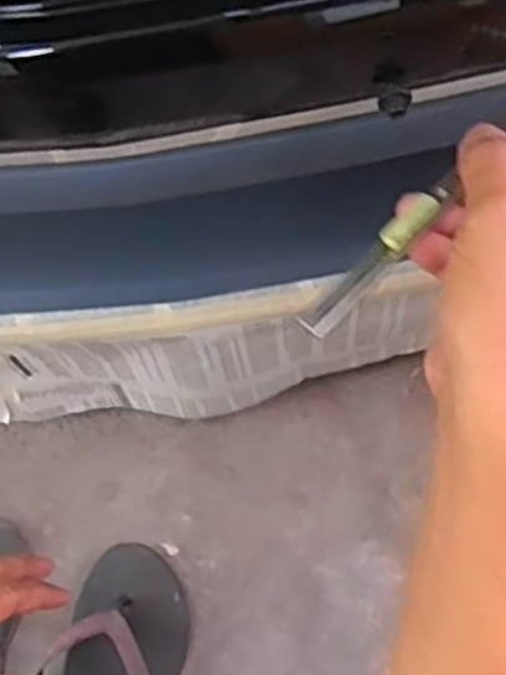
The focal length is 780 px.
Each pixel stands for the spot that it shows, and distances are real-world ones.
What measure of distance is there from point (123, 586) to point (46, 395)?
17.5cm

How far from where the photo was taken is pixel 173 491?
703 mm

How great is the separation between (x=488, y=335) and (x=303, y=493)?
0.442m

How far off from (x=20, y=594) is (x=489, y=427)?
0.266m

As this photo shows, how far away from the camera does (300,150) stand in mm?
389

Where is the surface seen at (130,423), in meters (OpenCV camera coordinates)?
(-0.110, 0.081, 0.720)

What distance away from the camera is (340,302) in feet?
1.052

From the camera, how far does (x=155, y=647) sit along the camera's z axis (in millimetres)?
650

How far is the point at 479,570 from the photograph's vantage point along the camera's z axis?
0.911ft

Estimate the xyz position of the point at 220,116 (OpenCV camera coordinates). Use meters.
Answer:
(-0.013, -0.093, 0.347)

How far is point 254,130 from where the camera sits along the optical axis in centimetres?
36.2

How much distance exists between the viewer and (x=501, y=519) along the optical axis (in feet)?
0.906

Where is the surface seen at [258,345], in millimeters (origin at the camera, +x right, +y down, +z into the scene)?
(6, 8, 589)

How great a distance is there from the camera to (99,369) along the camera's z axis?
0.628 meters

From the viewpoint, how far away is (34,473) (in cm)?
71.5

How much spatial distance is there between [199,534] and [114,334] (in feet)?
0.750
